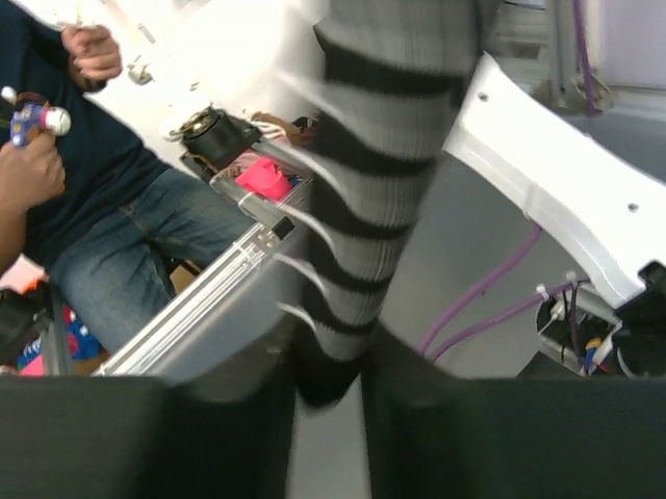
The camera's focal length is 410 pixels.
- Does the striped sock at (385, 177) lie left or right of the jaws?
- Looks like right.
